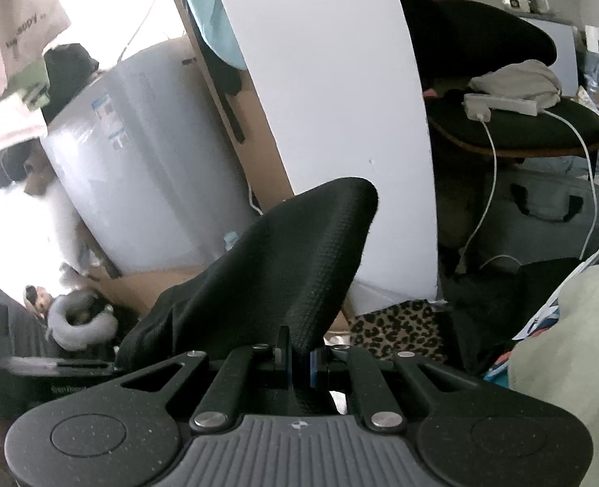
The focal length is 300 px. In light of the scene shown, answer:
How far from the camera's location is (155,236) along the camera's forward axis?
0.777 m

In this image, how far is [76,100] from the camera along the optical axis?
0.558 m

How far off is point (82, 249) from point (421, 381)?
1.124 metres

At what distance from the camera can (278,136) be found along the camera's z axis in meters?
0.477

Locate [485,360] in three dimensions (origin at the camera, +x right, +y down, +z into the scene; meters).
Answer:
(0.341, 0.210, 0.443)

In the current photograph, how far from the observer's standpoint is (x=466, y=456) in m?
0.038

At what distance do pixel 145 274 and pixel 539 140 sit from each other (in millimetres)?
1113

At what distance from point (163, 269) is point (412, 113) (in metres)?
0.783

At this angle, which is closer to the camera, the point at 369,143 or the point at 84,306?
the point at 369,143

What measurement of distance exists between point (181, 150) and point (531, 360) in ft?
2.782

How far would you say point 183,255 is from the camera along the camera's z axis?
808 millimetres

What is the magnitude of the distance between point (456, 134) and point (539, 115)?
271mm

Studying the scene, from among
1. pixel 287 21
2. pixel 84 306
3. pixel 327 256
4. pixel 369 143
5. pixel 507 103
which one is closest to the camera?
pixel 327 256

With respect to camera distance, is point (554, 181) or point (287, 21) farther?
point (554, 181)

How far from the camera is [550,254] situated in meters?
0.568

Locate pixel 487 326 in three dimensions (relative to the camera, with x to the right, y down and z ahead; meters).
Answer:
(0.383, 0.164, 0.507)

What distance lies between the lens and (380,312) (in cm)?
61.8

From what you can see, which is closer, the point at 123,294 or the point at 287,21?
the point at 287,21

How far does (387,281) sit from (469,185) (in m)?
0.301

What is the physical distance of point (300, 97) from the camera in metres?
0.430

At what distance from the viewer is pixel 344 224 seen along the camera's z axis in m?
0.128

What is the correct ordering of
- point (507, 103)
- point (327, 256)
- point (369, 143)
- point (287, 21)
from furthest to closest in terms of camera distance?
point (507, 103) > point (369, 143) > point (287, 21) > point (327, 256)

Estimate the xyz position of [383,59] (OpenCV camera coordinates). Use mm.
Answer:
(120, -269, 367)
